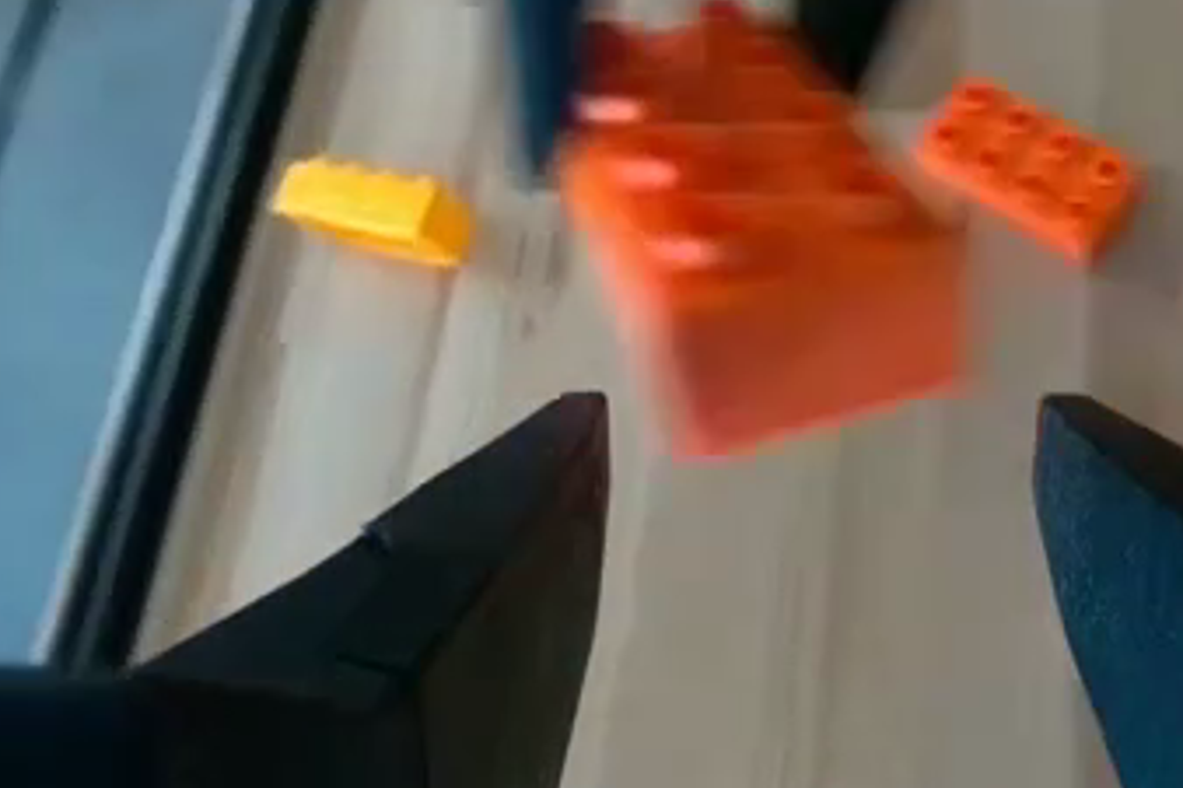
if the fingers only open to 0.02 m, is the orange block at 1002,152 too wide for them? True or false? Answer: True
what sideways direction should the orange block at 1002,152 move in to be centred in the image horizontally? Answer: Left
